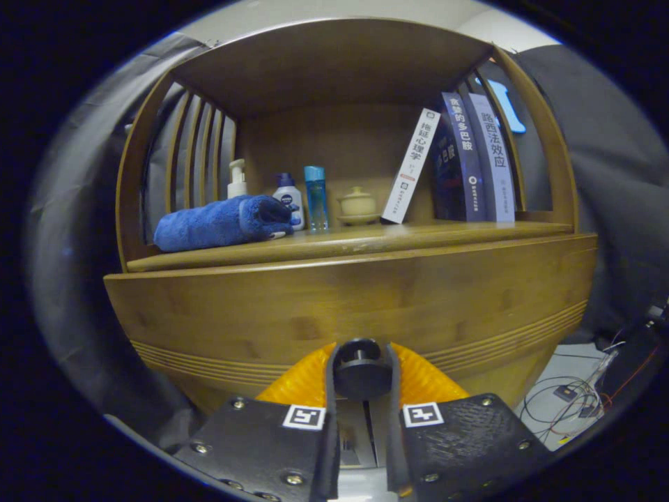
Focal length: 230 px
depth at point x=329, y=197 - 0.513 m
point x=362, y=279 depth - 0.152 m
depth reading for point x=417, y=260 - 0.151 m
